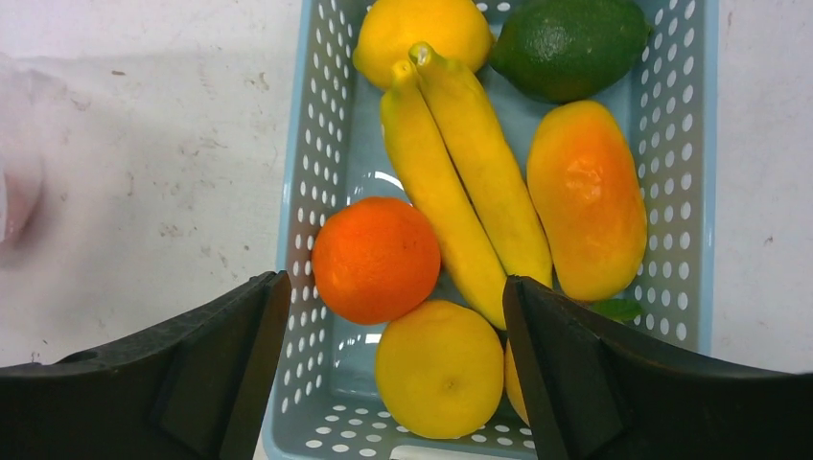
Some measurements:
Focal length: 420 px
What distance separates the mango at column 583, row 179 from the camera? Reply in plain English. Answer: Maybe 230 mm.
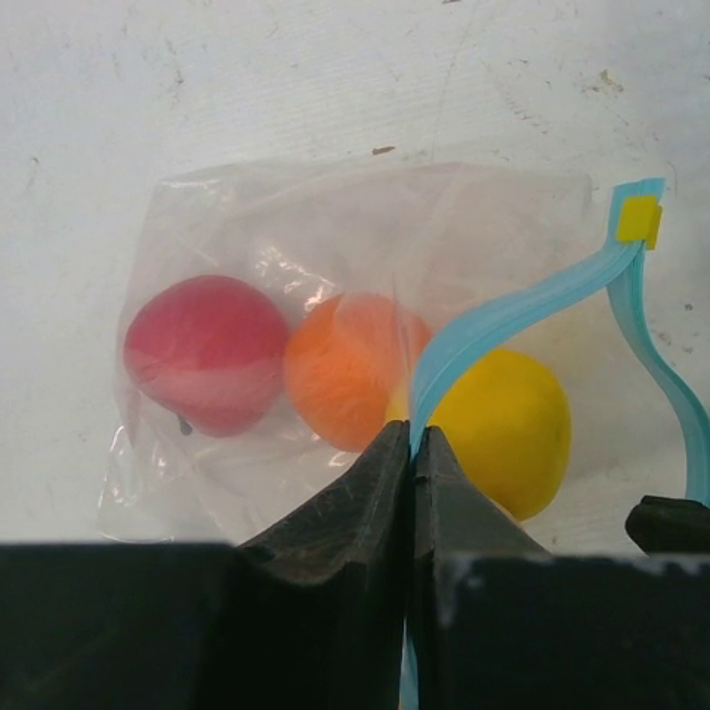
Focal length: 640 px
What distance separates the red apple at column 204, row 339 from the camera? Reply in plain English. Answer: Maybe 284 mm.
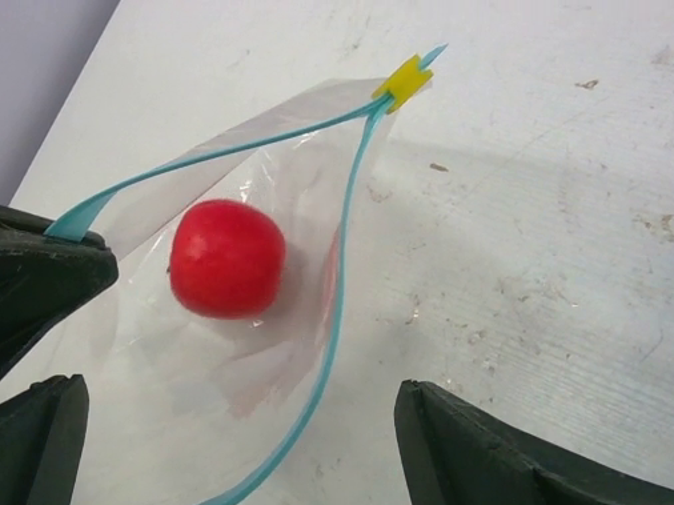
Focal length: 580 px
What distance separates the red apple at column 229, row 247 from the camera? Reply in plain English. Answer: Maybe 342 mm.
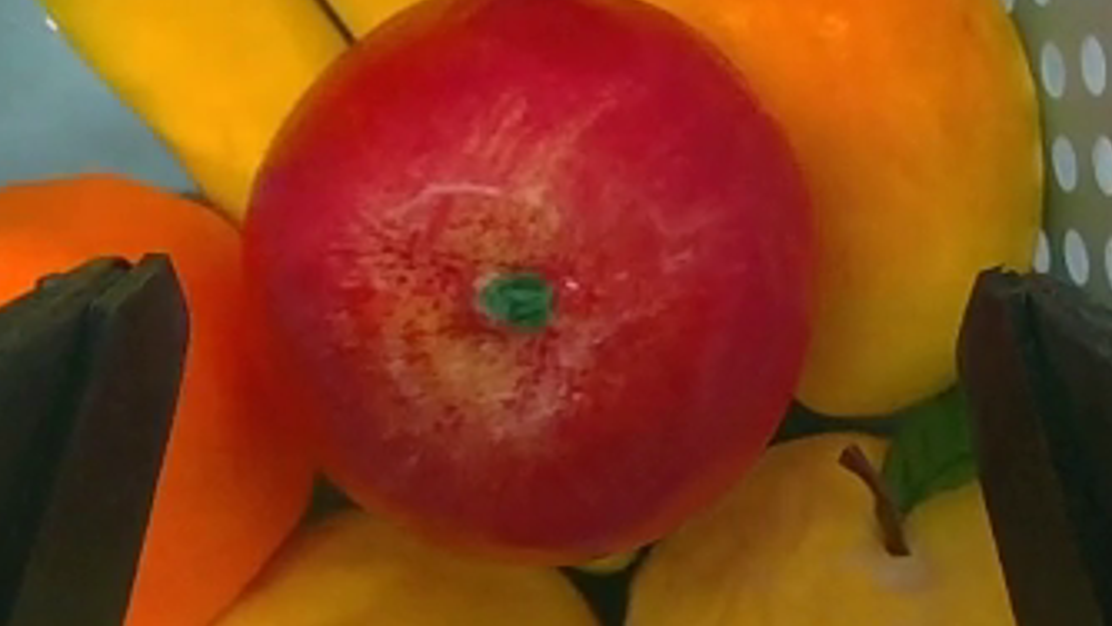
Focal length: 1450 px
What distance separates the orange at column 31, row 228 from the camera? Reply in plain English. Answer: Maybe 199 mm.
